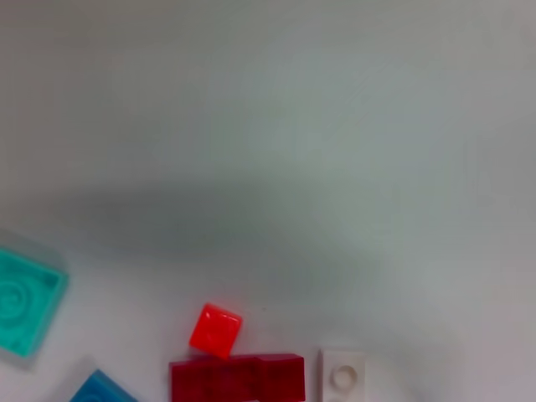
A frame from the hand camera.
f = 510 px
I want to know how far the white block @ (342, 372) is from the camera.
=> 198 mm
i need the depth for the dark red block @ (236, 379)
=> 189 mm
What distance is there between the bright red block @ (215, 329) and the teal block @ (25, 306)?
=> 71 mm
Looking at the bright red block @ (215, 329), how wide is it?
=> 16 mm
